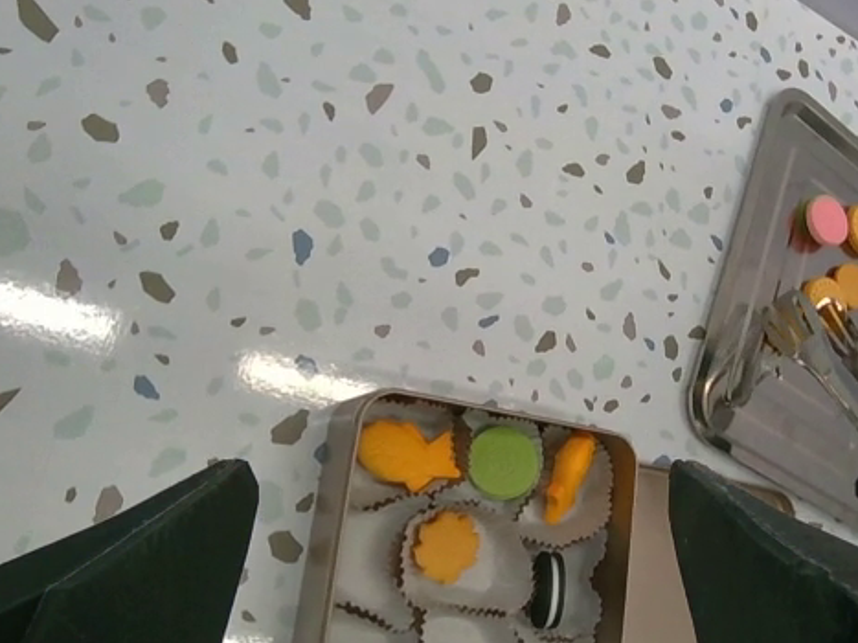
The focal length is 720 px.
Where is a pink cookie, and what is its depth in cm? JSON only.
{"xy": [827, 225], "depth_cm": 62.9}
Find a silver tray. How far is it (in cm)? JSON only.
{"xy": [787, 432], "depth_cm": 59.3}
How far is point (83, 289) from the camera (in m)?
0.374
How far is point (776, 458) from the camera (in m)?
0.582
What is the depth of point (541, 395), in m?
0.491
